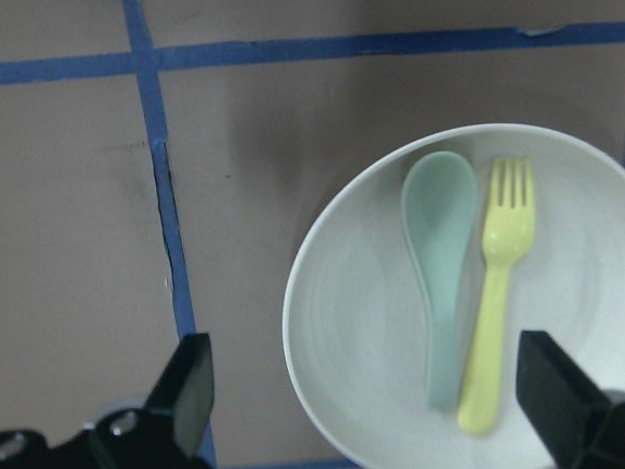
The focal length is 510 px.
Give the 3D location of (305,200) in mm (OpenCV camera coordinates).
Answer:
(-3, -18, 261)

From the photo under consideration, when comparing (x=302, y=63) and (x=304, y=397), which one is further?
(x=304, y=397)

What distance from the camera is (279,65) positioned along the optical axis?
0.24m

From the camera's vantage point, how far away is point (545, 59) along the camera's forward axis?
24.1 centimetres

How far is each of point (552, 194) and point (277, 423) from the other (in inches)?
7.98

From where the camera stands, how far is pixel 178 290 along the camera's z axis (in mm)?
275

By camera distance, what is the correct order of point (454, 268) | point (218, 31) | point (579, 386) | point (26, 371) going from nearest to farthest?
point (579, 386)
point (218, 31)
point (454, 268)
point (26, 371)

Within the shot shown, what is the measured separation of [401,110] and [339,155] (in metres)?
0.04

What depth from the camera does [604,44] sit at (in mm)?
239

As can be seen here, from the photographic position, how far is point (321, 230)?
0.854 ft

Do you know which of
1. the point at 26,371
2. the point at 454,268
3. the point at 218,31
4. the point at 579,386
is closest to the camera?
the point at 579,386

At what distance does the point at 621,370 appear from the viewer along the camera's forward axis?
0.28 m

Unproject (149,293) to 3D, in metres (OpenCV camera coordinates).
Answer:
(-0.086, 0.032, 0.275)

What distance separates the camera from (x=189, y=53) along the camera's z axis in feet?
0.77

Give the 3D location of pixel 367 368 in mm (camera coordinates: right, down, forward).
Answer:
(32, 77, 296)

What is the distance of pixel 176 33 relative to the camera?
23.2 centimetres

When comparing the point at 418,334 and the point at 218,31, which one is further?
the point at 418,334

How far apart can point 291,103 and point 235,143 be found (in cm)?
3.4

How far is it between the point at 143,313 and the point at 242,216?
0.254 ft

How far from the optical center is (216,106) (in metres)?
0.24

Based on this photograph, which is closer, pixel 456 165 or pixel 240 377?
pixel 456 165

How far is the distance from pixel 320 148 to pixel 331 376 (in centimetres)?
13.0

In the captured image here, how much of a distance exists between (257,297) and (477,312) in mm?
124
